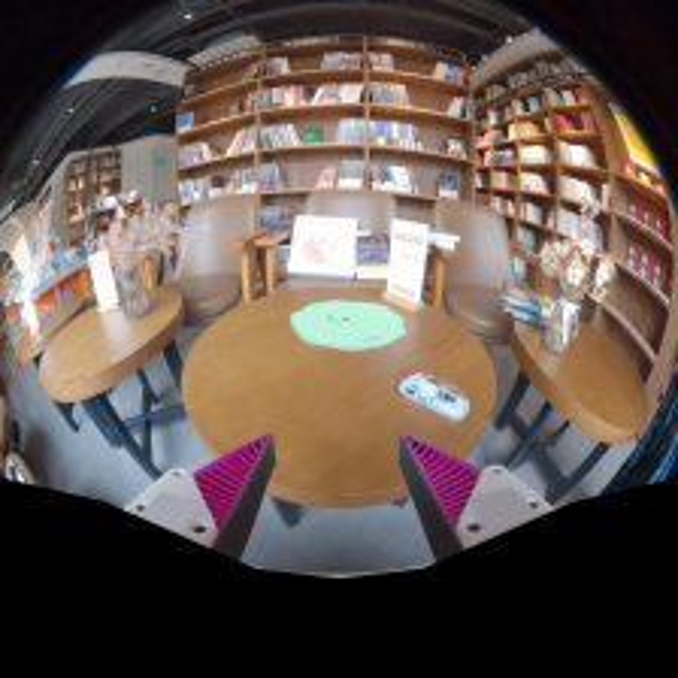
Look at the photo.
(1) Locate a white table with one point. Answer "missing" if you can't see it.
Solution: missing
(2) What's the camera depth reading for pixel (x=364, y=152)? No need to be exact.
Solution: 170 cm
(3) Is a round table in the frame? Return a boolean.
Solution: True
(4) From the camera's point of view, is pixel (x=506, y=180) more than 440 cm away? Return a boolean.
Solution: False
